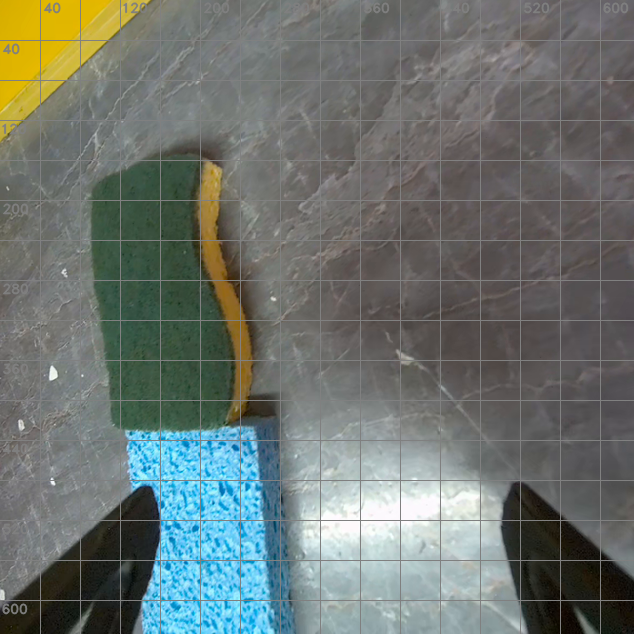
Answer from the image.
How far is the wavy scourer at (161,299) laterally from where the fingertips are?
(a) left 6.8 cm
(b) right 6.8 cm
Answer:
(a)
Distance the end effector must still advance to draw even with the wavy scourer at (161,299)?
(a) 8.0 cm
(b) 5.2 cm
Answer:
(a)
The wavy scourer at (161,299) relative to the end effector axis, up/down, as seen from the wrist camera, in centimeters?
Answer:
up 1.7 cm
